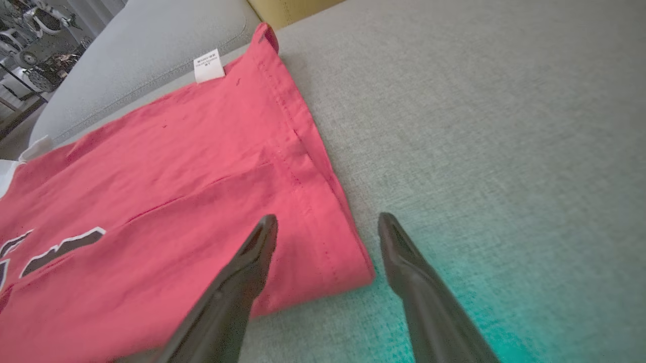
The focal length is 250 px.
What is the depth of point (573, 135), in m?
0.112
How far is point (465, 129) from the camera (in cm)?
12.9
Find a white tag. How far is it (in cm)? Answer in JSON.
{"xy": [207, 64], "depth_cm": 22.6}
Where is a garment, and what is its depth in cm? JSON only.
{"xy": [133, 208], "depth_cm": 15.4}
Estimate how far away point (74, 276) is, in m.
0.131
